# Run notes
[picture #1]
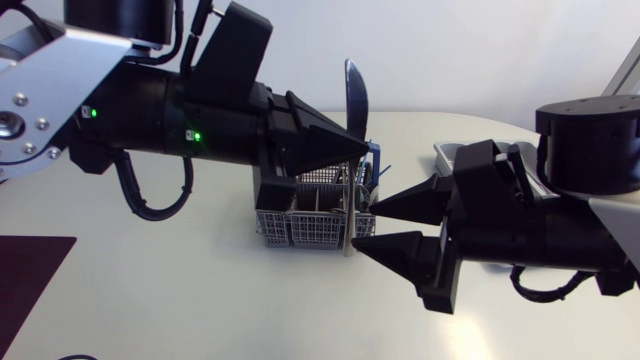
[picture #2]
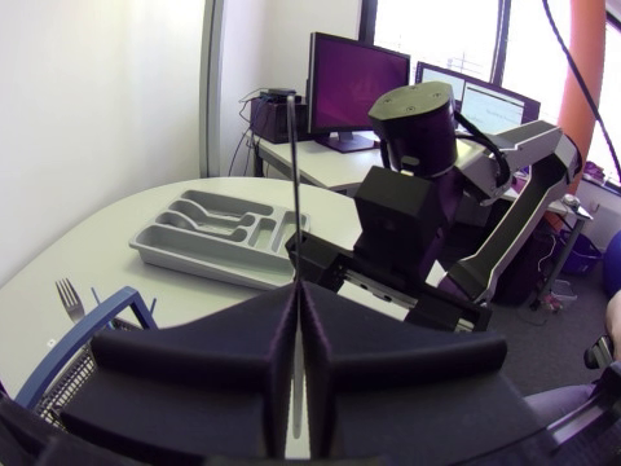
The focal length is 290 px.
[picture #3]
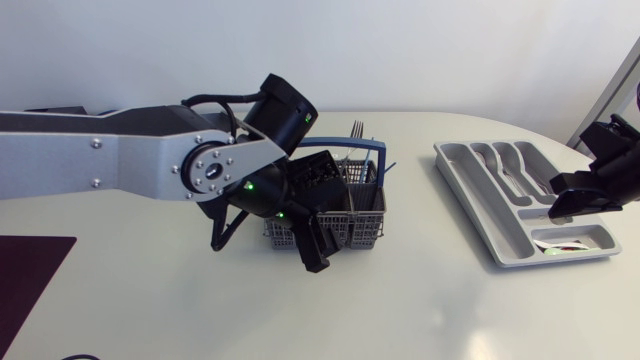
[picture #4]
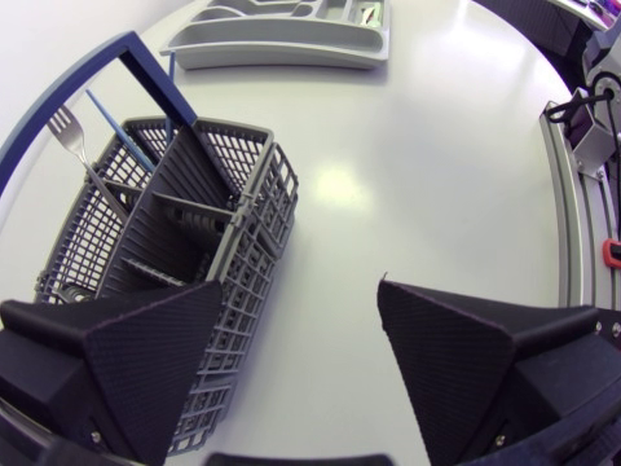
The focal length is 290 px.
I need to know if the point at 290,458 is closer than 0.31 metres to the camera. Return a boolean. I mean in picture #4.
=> True
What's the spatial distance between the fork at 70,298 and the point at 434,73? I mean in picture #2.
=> Approximately 1.836 metres.
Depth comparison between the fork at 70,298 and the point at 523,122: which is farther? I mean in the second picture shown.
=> The point at 523,122.
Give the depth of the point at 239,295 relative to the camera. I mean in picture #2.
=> Approximately 0.539 metres.
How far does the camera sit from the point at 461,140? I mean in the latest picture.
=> Approximately 0.301 metres.
